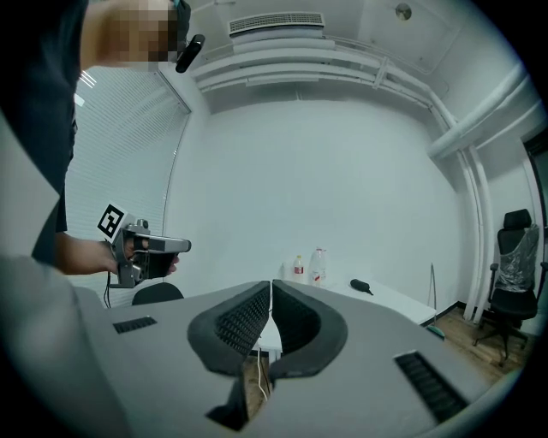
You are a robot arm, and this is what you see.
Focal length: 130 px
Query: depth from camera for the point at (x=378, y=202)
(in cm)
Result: 94cm
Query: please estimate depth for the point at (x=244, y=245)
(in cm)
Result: 103cm
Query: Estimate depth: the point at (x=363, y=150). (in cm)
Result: 103cm
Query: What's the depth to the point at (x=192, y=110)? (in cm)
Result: 100cm
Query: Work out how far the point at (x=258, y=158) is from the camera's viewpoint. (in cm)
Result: 113cm
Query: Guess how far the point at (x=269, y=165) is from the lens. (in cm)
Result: 111cm
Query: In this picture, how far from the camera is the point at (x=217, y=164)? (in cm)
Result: 118cm
